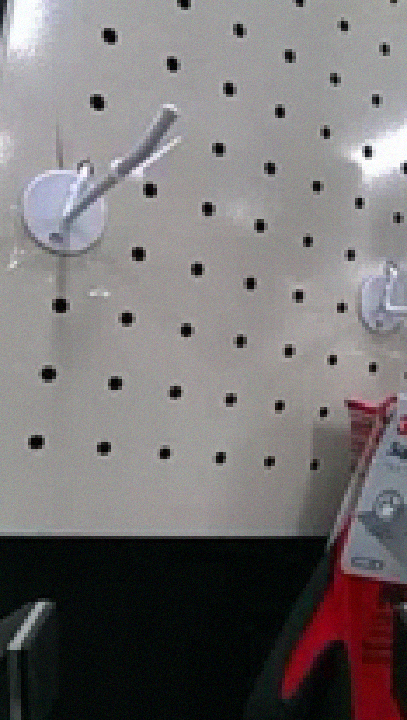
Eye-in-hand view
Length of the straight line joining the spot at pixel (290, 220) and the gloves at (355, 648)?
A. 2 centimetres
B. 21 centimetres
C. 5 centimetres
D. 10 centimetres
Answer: B. 21 centimetres
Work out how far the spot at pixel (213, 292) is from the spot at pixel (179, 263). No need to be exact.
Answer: 2 centimetres.
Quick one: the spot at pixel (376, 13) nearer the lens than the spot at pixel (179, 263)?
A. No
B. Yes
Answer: A. No
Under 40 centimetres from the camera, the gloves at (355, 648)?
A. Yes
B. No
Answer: A. Yes
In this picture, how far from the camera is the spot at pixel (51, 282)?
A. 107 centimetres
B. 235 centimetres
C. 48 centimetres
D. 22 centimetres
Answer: D. 22 centimetres
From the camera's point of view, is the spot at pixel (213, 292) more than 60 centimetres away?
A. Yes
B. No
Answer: B. No
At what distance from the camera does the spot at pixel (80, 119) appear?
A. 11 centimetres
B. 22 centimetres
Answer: B. 22 centimetres
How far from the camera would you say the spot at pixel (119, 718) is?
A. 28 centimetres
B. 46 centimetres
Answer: A. 28 centimetres
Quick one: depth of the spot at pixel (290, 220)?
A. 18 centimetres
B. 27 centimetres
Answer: B. 27 centimetres
